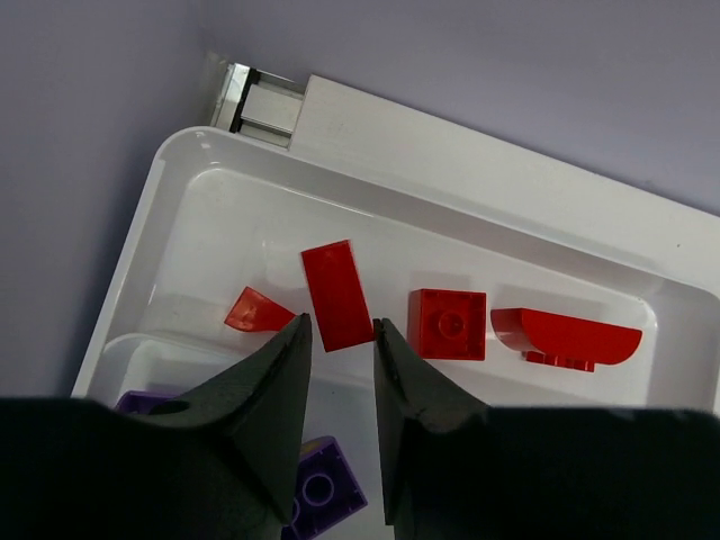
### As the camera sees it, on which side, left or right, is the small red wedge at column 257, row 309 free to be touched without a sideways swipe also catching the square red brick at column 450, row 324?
Left.

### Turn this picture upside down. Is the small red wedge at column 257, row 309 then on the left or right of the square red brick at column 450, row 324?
Right.

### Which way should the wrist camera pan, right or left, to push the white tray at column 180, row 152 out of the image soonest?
Right.

